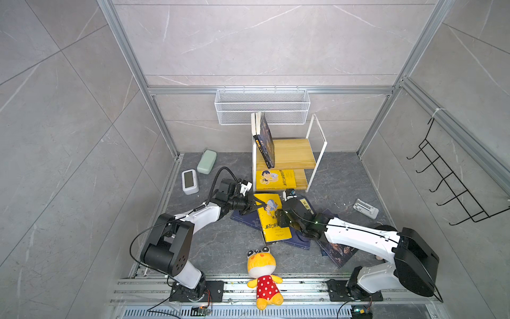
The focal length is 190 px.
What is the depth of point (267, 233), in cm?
79.4
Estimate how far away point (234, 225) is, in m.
0.925
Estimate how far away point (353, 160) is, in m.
1.206
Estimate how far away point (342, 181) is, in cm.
109.9
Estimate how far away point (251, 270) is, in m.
0.749
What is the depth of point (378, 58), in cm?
84.9
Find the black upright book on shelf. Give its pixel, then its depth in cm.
(260, 125), 76.3 cm
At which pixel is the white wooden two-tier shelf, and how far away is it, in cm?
(296, 154), 93.6 cm
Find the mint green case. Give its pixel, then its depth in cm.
(206, 162), 115.4 cm
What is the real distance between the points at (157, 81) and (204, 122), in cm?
29.1
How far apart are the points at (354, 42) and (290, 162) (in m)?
0.563
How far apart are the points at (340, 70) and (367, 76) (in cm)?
14.2
